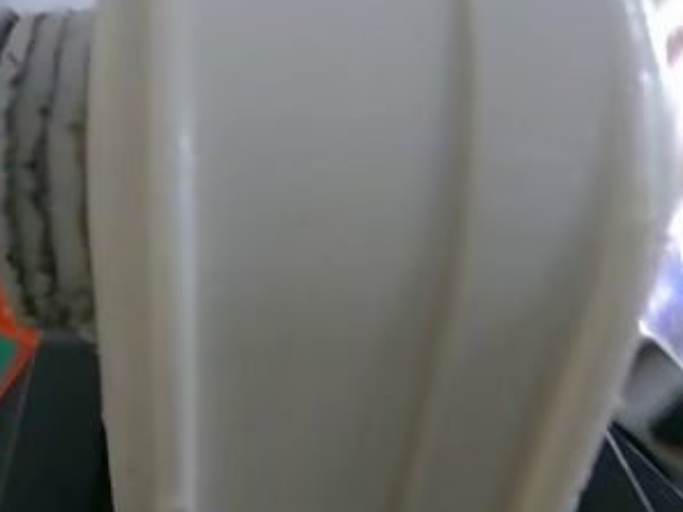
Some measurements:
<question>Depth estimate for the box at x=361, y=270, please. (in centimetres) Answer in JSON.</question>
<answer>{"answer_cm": 5.5}</answer>
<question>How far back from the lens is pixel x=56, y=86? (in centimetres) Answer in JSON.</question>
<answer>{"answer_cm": 6.0}</answer>
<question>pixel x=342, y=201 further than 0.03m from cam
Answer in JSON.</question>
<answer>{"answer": true}</answer>
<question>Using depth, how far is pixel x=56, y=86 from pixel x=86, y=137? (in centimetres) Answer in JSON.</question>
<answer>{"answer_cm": 0.5}</answer>
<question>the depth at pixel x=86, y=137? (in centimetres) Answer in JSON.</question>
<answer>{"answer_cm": 5.8}</answer>
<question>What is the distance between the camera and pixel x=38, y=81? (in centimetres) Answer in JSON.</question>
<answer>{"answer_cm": 6.0}</answer>
